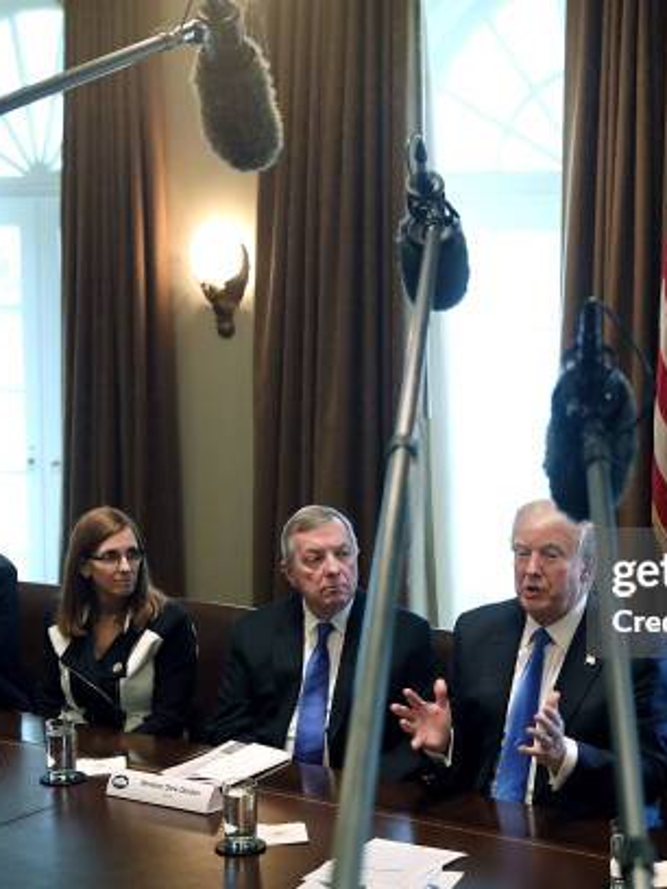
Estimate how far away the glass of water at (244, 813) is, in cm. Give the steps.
Edge pixels: (231, 784), (243, 857)
True size across the line of sight ≈ 13.4 cm
Apparent size = √((243 − 231)² + (857 − 784)²) = 74 px
Focal length ≈ 1340 px
Depth = focal length × true size ÷ apparent size = 1340 × 13.4 ÷ 74 = 242.6 cm
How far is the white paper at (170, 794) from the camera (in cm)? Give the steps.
Edge pixels: (107, 780), (221, 802)
True size across the line of sight ≈ 23.5 cm
Apparent size = √((221 − 107)² + (802 − 780)²) = 116 px
Depth = focal length × true size ÷ apparent size = 1340 × 23.5 ÷ 116 = 271.5 cm
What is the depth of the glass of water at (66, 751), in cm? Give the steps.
Edge pixels: (51, 717), (65, 787)
True size across the line of sight ≈ 15.1 cm
Apparent size = √((65 − 51)² + (787 − 717)²) = 71 px
Depth = focal length × true size ÷ apparent size = 1340 × 15.1 ÷ 71 = 285.0 cm
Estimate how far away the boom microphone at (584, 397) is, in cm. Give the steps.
Edge pixels: (598, 300), (578, 521)
True size across the line of sight ≈ 19.5 cm
Apparent size = √((598 − 578)² + (521 − 300)²) = 222 px
Depth = focal length × true size ÷ apparent size = 1340 × 19.5 ÷ 222 = 117.7 cm
